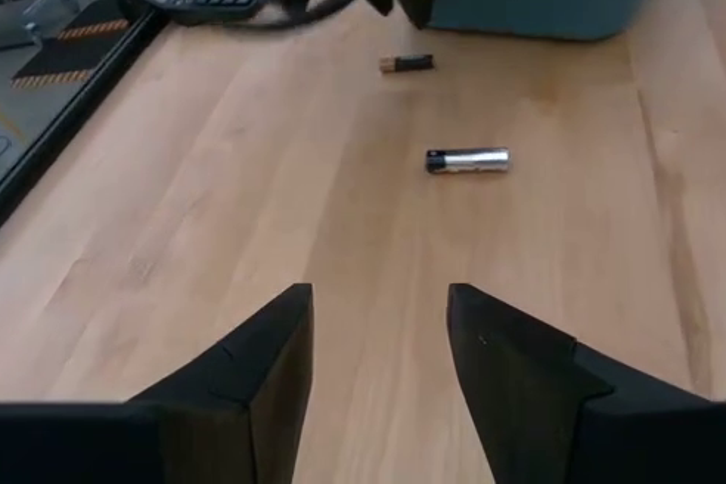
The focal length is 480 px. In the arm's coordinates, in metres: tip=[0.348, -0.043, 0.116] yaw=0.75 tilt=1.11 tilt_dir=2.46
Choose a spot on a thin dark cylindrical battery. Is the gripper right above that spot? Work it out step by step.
Thin dark cylindrical battery: pixel (469, 160)
Where the gripper would land: (447, 462)
Error right in the picture ≈ 0.037 m
Error up in the picture ≈ 0.162 m
Picture right, in the arm's axes = (cos(yaw), sin(yaw)) = (cos(0.75), sin(0.75)) = (0.732, 0.682)
Picture up, in the arm's axes = (-sin(yaw), cos(yaw)) = (-0.682, 0.732)
Move = error right × picture right + error up × picture up = 0.037 × (0.732, 0.682) + 0.162 × (-0.682, 0.732) = (-0.083, 0.144) m
Target = tip + move = (0.348, -0.043) + (-0.083, 0.144) = (0.265, 0.101) m
Distance to move = √((-0.083)² + 0.144²) = 0.166 m
Lined up (within 0.02 m)? 0.166 ≥ 0.02, so no
